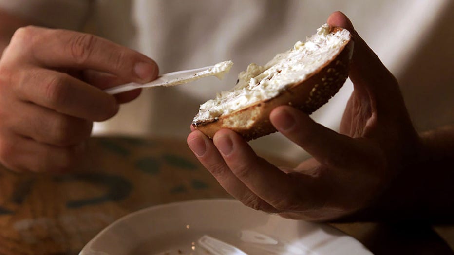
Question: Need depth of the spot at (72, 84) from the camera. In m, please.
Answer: 0.556m

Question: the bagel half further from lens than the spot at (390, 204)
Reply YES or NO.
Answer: NO

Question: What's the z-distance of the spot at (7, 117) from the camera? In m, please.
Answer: 0.593m

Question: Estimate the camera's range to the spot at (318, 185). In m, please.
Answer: 0.424m

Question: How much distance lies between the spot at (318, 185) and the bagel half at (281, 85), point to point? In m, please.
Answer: 0.065m

